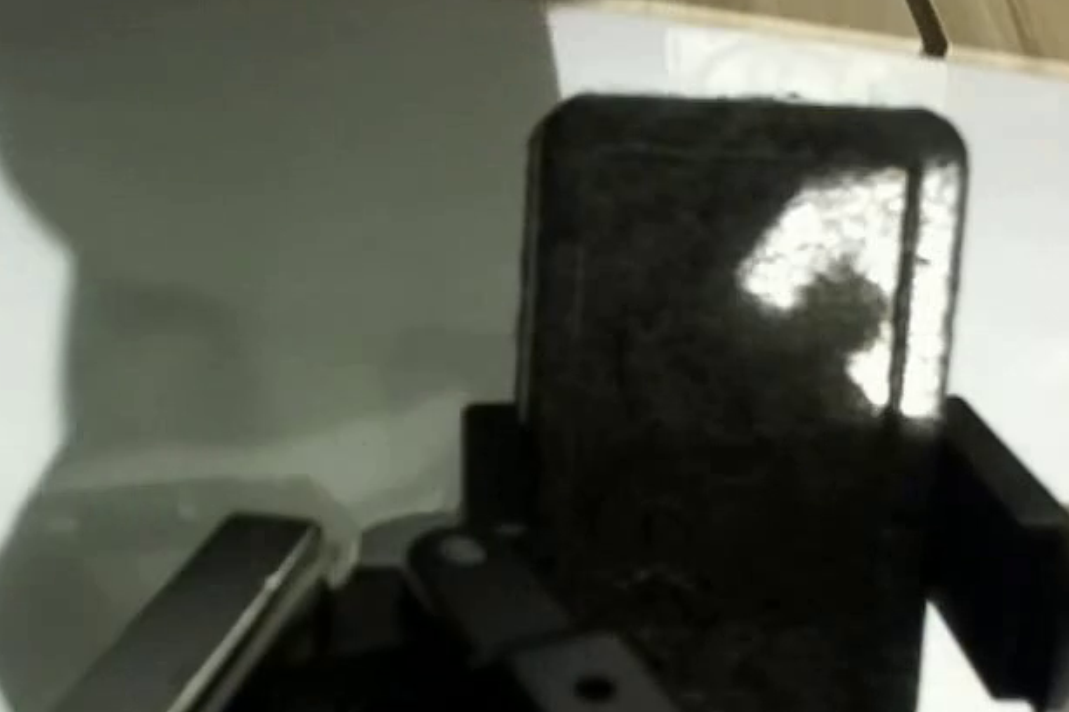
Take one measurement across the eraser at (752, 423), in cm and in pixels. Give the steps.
True size ≈ 5.1 cm
Edge pixels: (517, 406), (929, 436)
Apparent size = √((929 - 517)² + (436 - 406)²) = 413 px
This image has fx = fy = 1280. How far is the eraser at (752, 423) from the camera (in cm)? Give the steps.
Distance = focal length × true size / apparent size = 1280 × 5.1 / 413 = 15.8 cm
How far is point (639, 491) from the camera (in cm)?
15.7
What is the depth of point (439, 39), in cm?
44.7
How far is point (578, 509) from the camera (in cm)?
15.7
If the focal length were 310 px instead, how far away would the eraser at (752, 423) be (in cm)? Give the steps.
Distance = focal length × true size / apparent size = 310 × 5.1 / 413 = 3.8 cm
